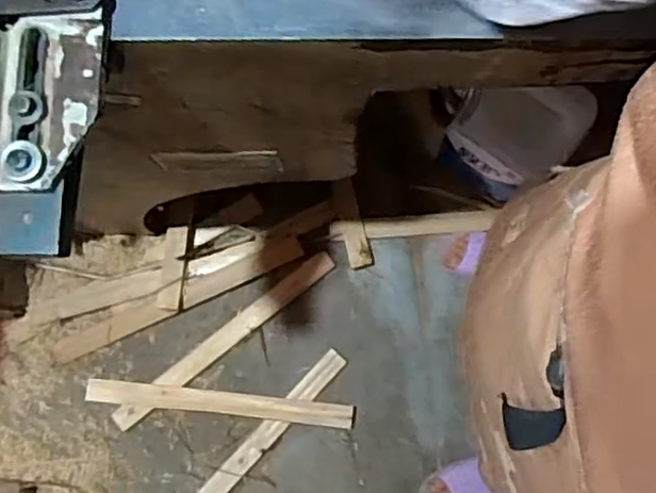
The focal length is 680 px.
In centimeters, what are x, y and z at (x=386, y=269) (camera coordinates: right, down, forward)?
(11.4, 4.6, 133.0)

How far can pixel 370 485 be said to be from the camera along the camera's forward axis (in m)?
1.252

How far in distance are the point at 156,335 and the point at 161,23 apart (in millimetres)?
849

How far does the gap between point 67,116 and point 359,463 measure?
90.2cm

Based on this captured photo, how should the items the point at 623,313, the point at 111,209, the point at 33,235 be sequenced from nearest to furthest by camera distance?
the point at 623,313, the point at 33,235, the point at 111,209

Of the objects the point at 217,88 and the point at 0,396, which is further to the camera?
the point at 0,396

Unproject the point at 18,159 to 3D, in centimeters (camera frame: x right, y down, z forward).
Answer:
(-23.9, -6.8, 54.6)

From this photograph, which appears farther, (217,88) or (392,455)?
(392,455)

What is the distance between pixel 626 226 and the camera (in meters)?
0.274

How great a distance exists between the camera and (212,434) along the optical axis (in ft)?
4.216

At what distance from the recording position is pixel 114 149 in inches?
33.82

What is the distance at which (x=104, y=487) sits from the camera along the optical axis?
129.0 centimetres

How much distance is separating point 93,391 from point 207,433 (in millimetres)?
225

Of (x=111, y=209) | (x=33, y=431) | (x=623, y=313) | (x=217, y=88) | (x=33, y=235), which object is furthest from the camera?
(x=33, y=431)

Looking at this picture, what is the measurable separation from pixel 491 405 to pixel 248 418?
25.94 inches

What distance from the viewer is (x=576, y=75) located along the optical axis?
618mm

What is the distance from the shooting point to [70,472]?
4.242ft

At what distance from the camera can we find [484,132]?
1.126 metres

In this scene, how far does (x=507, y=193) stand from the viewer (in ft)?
4.128

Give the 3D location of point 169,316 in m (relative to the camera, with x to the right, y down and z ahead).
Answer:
(-0.303, 0.136, 1.333)

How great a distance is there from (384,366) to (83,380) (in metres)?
0.576

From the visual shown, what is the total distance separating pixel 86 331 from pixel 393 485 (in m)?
0.651

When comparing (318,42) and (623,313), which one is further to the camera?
(318,42)
